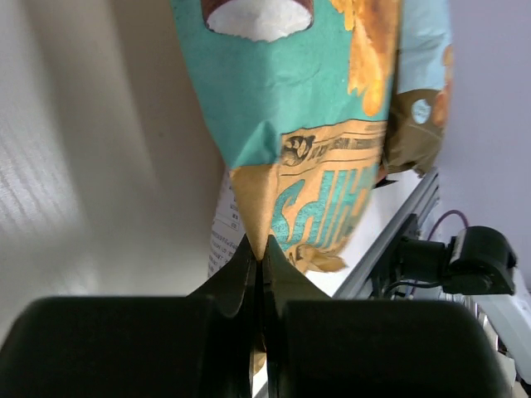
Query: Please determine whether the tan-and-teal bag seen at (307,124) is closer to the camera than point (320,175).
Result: Yes.
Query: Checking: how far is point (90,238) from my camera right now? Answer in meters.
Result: Point (90,238) sits about 0.156 meters away.
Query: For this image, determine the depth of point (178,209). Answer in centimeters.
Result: Its depth is about 19.5 centimeters.
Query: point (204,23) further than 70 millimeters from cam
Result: Yes.
